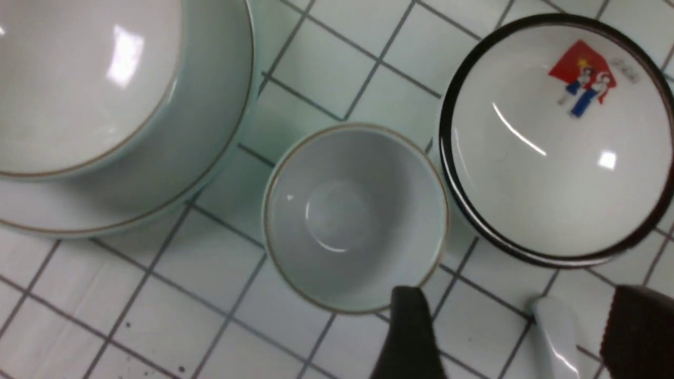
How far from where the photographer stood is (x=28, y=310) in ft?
0.798

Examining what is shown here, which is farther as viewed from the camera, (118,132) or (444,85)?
(444,85)

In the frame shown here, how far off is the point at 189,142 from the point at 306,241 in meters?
0.077

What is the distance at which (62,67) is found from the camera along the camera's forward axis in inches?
9.27

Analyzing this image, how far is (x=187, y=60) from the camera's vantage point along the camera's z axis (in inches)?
8.11

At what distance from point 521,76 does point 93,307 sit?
24.8 centimetres

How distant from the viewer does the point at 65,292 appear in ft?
0.804

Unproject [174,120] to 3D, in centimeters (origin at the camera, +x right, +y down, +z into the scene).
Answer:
(-8.1, -3.6, 22.5)

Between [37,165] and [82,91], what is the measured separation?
46 millimetres

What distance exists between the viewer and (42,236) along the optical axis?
0.233 meters

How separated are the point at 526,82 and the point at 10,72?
0.846ft

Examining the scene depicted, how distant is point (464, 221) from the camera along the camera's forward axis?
0.862ft

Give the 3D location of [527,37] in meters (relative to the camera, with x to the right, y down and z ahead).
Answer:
(0.083, -0.074, 0.221)

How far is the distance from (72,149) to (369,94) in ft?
0.483

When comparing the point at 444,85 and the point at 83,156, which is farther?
the point at 444,85

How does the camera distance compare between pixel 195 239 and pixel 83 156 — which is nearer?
pixel 83 156

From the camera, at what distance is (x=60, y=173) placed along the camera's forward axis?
201 millimetres

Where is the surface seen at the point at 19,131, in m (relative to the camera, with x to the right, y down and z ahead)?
(-0.153, -0.031, 0.225)

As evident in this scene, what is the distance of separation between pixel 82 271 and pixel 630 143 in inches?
11.07

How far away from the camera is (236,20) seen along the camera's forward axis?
0.790 feet

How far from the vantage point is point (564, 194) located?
24.1 cm
